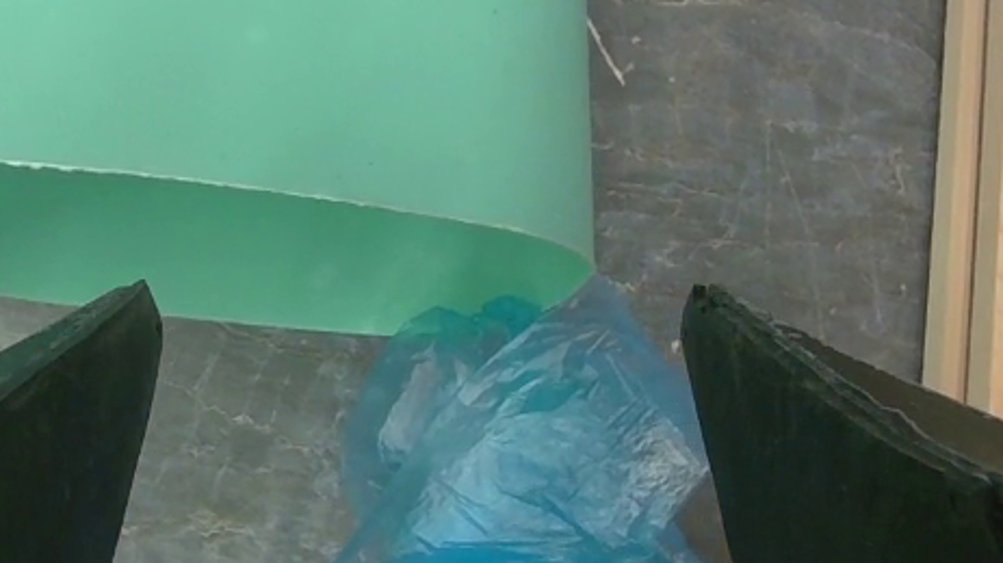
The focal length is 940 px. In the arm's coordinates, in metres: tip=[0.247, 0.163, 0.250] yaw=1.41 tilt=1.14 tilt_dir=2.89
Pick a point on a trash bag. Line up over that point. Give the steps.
Trash bag: pixel (533, 522)
Going straight down, the gripper lands at: (307, 383)
Error right in the picture ≈ 0.059 m
Error up in the picture ≈ -0.045 m
Picture right, in the arm's axes = (cos(yaw), sin(yaw)) = (cos(1.41), sin(1.41)) = (0.160, 0.987)
Picture up, in the arm's axes = (-sin(yaw), cos(yaw)) = (-0.987, 0.160)
Move = error right · picture right + error up · picture up = 0.059 · (0.160, 0.987) + (-0.045) · (-0.987, 0.160) = (0.054, 0.051) m
New position = tip + move = (0.247, 0.163) + (0.054, 0.051) = (0.301, 0.214) m
Distance to move = √(0.054² + 0.051²) = 0.074 m
Already lined up (within 0.02 m)? 0.074 ≥ 0.02, so no
